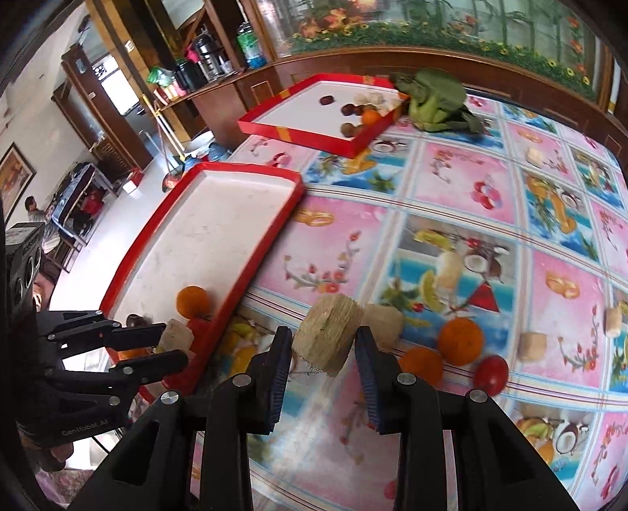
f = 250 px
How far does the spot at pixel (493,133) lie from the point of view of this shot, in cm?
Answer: 28.8 centimeters
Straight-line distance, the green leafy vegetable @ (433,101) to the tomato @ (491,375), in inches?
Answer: 13.6 inches
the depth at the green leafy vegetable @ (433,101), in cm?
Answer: 27.3 centimeters
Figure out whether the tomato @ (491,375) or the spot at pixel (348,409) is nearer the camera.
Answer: The tomato @ (491,375)
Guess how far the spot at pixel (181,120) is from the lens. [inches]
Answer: 62.7 inches
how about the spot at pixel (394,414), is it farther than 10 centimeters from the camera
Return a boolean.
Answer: False
